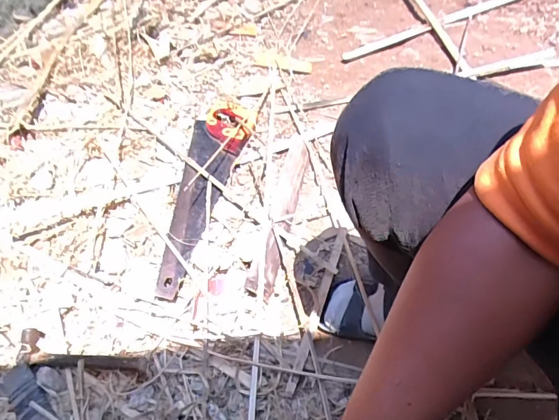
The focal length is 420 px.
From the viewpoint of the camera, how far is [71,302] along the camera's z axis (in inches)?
28.80

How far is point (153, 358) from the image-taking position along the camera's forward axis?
2.202ft

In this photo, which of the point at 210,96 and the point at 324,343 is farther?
the point at 210,96

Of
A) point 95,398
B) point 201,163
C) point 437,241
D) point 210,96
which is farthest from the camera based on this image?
point 210,96

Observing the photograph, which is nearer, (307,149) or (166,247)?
(166,247)

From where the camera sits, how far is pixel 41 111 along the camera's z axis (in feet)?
3.437

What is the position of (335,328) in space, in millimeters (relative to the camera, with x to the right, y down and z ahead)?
(91, 193, 681)

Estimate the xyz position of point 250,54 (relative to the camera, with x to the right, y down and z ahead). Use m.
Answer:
(-0.082, -0.442, 1.178)

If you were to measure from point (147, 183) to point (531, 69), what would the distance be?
0.959 meters

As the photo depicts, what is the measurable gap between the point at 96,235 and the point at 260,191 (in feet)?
1.090

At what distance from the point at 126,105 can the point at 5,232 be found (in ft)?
1.304

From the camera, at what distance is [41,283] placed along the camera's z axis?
0.763 meters

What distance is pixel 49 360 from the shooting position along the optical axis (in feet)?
2.165

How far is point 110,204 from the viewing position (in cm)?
84.7

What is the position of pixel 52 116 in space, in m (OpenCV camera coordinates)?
(-0.564, -0.233, 1.034)

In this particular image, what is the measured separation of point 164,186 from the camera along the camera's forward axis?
2.844 feet

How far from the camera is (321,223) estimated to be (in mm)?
815

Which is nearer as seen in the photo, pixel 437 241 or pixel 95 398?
pixel 437 241

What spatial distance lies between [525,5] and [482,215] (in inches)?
48.90

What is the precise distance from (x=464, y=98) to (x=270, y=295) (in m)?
0.447

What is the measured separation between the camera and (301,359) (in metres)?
0.640

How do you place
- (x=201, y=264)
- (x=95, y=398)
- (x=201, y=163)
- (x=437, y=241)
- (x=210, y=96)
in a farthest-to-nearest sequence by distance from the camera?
(x=210, y=96) → (x=201, y=163) → (x=201, y=264) → (x=95, y=398) → (x=437, y=241)

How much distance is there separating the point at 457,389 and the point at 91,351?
604mm
